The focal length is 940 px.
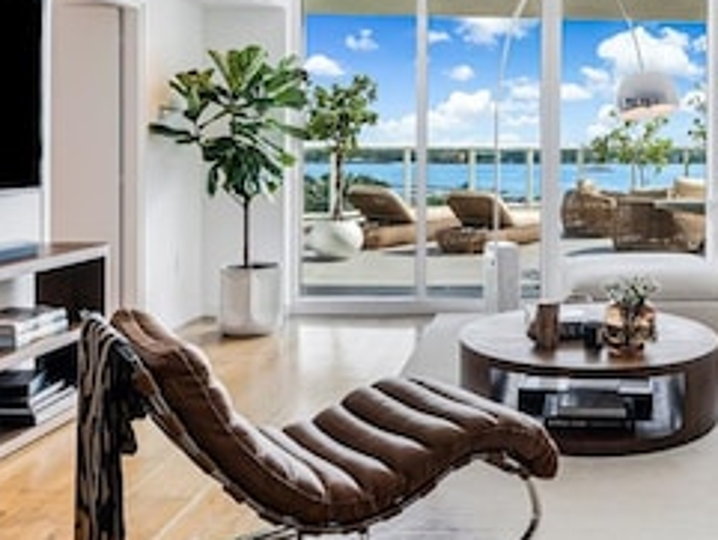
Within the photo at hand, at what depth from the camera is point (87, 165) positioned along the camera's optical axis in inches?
236

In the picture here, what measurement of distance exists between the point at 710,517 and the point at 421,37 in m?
4.48

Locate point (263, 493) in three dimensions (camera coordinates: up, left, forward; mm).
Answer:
(-500, 197, 2312)

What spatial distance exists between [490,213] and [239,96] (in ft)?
6.33

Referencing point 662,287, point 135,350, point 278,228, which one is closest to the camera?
point 135,350

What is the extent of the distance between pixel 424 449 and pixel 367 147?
448 centimetres

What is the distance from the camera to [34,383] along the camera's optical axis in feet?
13.9

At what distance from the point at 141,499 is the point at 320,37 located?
410 cm

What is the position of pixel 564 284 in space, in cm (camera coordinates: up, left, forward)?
(-10, -144, 647)

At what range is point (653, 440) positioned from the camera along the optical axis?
352 centimetres

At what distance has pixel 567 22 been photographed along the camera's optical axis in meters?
6.49

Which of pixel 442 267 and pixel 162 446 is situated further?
pixel 442 267

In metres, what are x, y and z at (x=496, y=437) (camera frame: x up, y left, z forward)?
(-0.45, -0.38, 2.60)

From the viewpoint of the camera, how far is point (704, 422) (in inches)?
143

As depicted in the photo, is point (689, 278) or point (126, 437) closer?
point (126, 437)

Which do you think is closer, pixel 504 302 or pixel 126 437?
pixel 126 437

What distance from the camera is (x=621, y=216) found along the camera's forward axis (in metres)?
6.58

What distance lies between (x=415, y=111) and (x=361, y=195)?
0.71 metres

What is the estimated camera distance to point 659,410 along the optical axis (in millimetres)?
3923

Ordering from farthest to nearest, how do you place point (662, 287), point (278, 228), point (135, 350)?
point (278, 228) > point (662, 287) > point (135, 350)

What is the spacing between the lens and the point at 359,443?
2.65 metres

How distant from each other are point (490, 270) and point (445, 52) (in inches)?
75.6

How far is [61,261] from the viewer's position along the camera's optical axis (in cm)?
424
